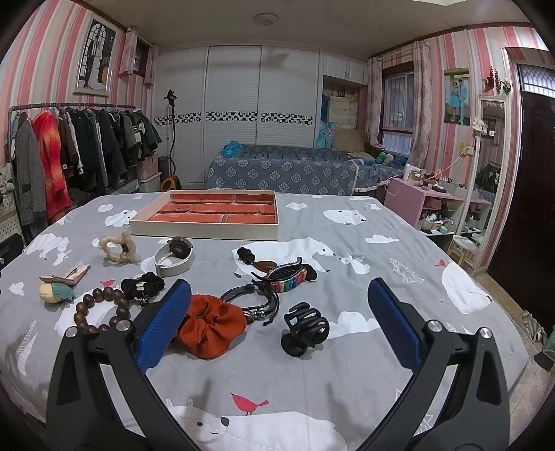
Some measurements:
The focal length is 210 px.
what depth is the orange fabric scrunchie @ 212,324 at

0.20m

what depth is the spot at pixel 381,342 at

0.20m

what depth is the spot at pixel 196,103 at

3.13m

